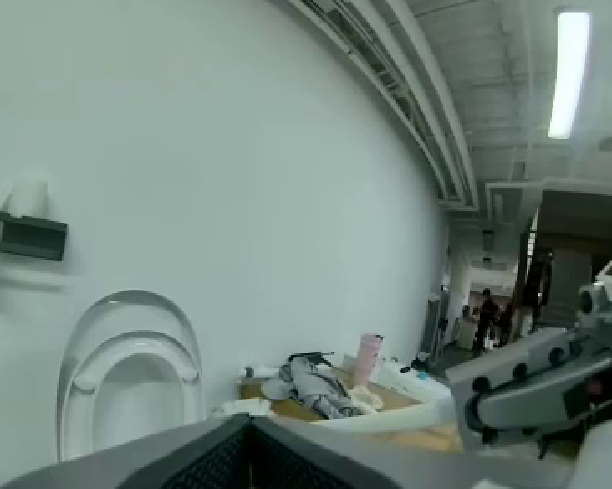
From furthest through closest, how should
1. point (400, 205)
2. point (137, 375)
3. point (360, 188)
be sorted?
1. point (400, 205)
2. point (360, 188)
3. point (137, 375)

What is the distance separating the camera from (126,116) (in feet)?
2.066

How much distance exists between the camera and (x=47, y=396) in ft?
1.274

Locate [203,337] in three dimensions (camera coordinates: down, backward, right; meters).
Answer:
(0.334, -0.815, -0.365)

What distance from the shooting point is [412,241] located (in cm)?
255.7

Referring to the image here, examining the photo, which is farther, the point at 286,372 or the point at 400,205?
the point at 400,205

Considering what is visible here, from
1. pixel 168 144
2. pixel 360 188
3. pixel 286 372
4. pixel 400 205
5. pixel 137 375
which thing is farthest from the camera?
pixel 400 205

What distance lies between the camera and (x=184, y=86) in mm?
784

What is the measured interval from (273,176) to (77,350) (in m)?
0.963

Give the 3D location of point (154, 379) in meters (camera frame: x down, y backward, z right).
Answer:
(0.333, -0.491, -0.367)

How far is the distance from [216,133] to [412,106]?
187.1 centimetres

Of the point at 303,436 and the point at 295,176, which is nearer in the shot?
the point at 303,436

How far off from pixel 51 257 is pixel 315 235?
1117 millimetres

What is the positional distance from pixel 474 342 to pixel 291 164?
4.768 meters

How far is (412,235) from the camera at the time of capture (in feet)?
8.406

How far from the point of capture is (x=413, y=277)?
266.0cm

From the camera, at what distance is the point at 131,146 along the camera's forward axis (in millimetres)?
644

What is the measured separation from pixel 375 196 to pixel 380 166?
271 mm

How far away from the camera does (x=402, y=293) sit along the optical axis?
94.41 inches

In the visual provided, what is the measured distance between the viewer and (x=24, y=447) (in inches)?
11.25

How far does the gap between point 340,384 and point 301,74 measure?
1.492 metres

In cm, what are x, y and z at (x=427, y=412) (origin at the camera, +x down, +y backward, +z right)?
(12.3, -16.8, 10.0)

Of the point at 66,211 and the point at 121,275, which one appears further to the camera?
the point at 121,275
